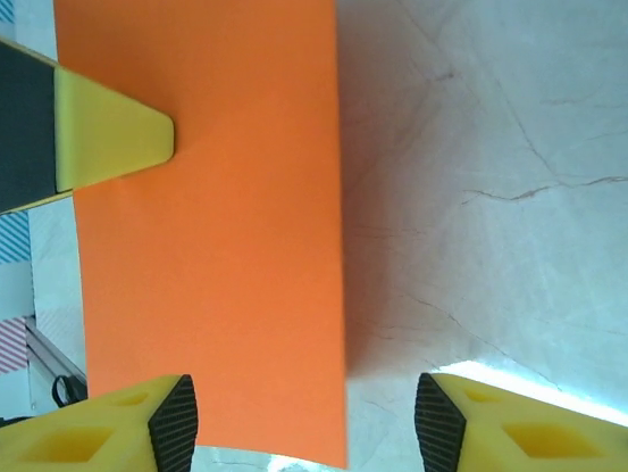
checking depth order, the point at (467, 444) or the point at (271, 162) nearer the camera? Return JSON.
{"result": "point at (467, 444)"}
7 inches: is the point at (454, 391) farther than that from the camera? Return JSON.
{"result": false}
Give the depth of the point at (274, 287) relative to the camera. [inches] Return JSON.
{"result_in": 5.9}
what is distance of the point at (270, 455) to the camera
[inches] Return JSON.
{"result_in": 10.9}
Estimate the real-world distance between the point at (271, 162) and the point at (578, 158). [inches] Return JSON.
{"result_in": 3.9}
